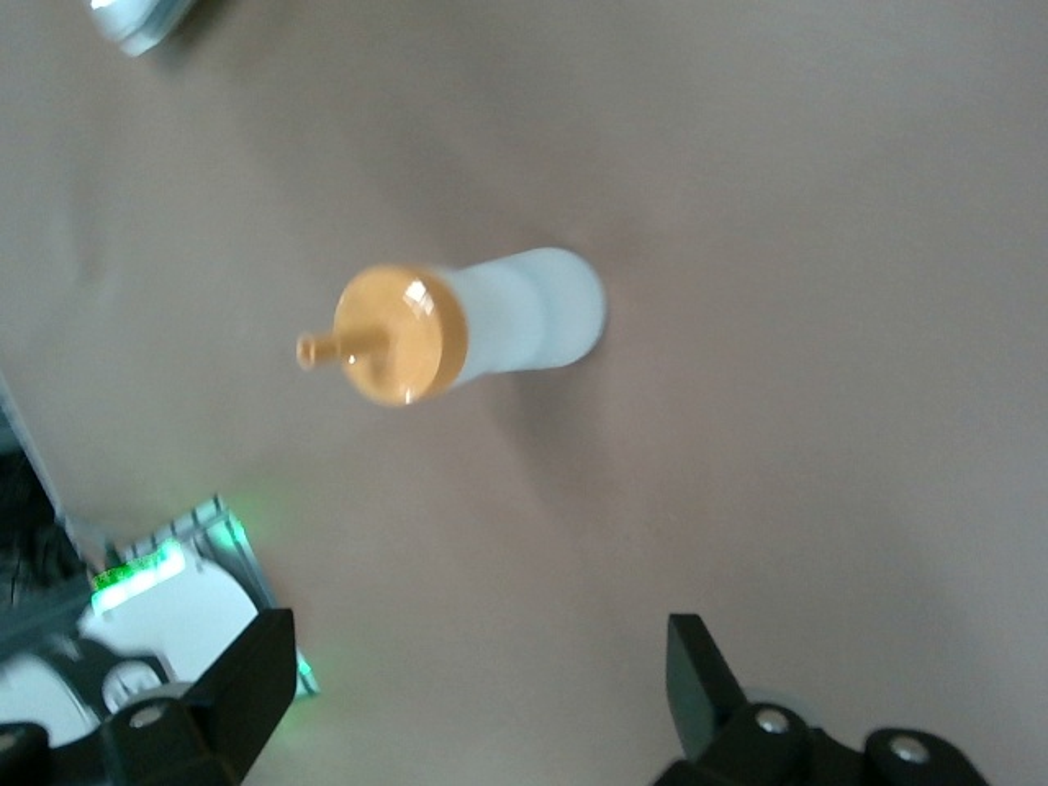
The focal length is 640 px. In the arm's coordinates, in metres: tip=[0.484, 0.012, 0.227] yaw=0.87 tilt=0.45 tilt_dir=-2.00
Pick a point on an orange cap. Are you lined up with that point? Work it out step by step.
Orange cap: pixel (397, 336)
Going straight down, the gripper lands at: (672, 413)
Error right in the image ~ -0.073 m
Error up in the image ~ 0.062 m
Image right, in the arm's axes = (cos(yaw), sin(yaw)) = (cos(0.87), sin(0.87)) = (0.645, 0.764)
Image up, in the arm's axes = (-sin(yaw), cos(yaw)) = (-0.764, 0.645)
Move = error right * image right + error up * image up = -0.073 * (0.645, 0.764) + 0.062 * (-0.764, 0.645) = (-0.094, -0.016) m
New position = tip + move = (0.484, 0.012) + (-0.094, -0.016) = (0.390, -0.004) m
Distance to move = sqrt((-0.094)**2 + (-0.016)**2) = 0.095 m
Lined up (within 0.02 m)? 0.095 >= 0.02, so no
